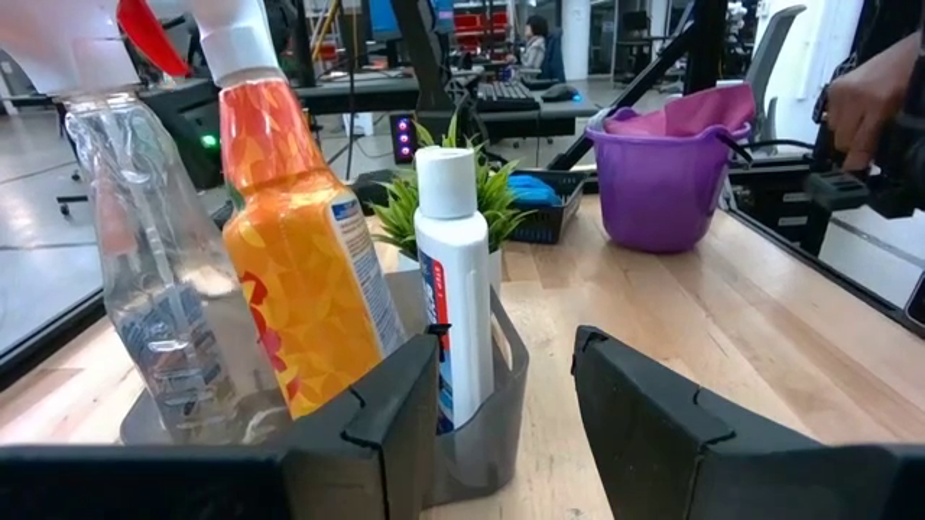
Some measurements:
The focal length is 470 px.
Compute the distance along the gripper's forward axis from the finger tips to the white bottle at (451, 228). 10.1 cm.
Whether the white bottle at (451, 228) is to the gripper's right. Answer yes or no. No.
